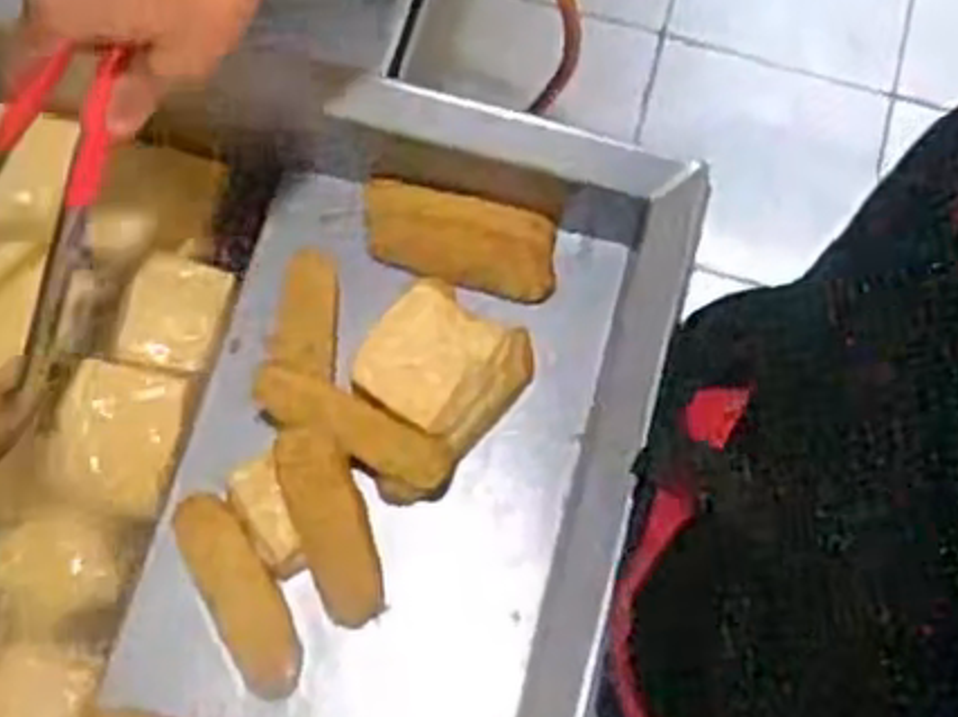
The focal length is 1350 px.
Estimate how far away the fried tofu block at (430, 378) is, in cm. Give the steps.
Endpoints: (375, 321), (512, 405)
Physical size ≈ 8.3 cm
Apparent size = sqrt((512 - 375)^2 + (405 - 321)^2) = 161 px
Distance = focal length * physical size / apparent size = 1350 * 8.3 / 161 = 69.6 cm
